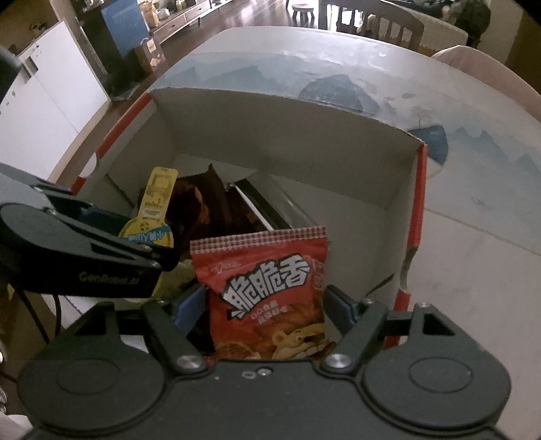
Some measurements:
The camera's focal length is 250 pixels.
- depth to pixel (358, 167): 0.21 m
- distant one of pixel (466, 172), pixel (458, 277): pixel (466, 172)
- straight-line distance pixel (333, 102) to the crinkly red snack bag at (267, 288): 0.31 m
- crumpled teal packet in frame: N
